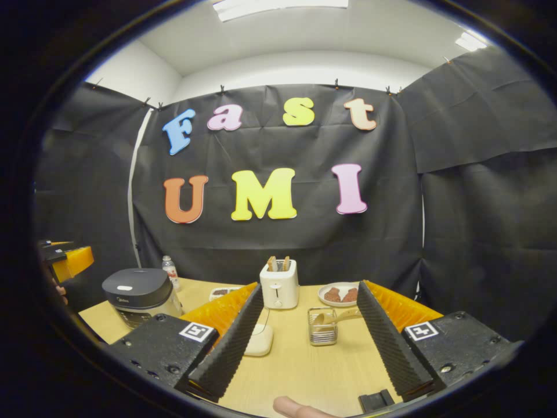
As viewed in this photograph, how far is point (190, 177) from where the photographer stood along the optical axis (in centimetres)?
101.9

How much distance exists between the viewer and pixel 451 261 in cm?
60.5

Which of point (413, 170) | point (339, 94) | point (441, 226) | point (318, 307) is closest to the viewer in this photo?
point (318, 307)

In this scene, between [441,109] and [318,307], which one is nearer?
[318,307]

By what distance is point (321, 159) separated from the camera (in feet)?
3.259

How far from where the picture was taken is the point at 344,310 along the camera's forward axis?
1.760 ft

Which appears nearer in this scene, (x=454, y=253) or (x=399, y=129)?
(x=454, y=253)

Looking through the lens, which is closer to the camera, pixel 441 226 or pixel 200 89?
pixel 441 226

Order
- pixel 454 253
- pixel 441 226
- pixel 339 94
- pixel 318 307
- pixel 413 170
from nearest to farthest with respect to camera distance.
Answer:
pixel 318 307
pixel 454 253
pixel 441 226
pixel 413 170
pixel 339 94

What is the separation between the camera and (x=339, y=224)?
3.031ft

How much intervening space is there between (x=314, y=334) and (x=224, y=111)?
1389 millimetres

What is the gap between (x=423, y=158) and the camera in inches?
32.52

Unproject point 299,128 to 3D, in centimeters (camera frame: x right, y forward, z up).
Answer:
(11.3, 103.4, 56.0)

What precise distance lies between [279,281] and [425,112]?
1.329 m

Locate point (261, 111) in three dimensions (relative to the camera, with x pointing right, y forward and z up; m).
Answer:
(-0.133, 1.069, 0.718)

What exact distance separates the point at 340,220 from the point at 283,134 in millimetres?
662

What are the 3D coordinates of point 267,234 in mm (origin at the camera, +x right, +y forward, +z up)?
(-59, 982, -155)

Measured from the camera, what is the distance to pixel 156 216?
0.965m

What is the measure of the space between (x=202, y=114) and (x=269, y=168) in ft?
2.223

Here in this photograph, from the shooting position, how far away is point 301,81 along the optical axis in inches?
44.32

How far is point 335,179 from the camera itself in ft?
3.154

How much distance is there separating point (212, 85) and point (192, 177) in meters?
0.944

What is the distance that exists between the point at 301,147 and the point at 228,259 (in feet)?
2.741
